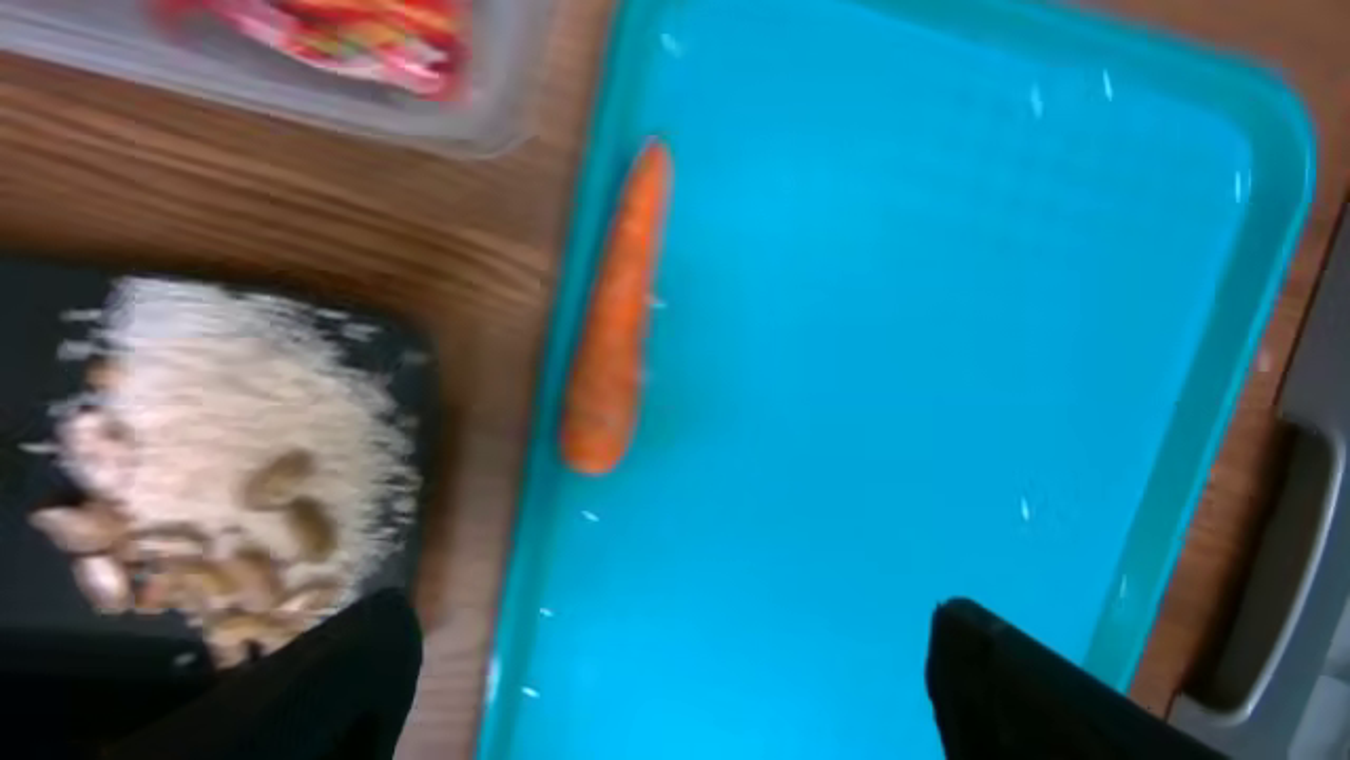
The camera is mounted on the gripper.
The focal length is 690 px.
If the flat teal plastic serving tray seen at column 952, row 317 were pushed sideways toward the image's nearest edge, would it go left or right? Return JSON. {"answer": "right"}
After spinning the image half a turn, is the flat teal plastic serving tray seen at column 952, row 317 on the left-hand side? Return JSON. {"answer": "yes"}
